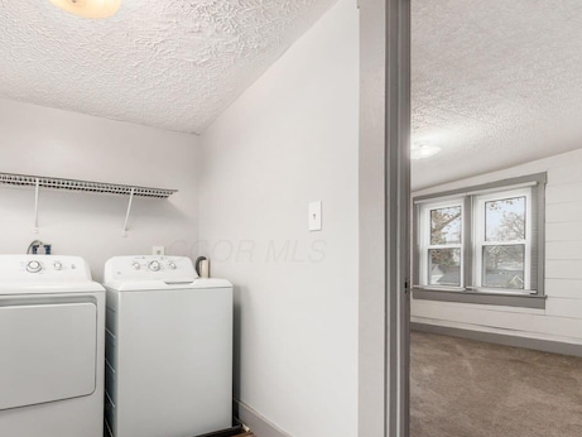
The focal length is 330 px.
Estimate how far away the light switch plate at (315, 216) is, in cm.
159.2
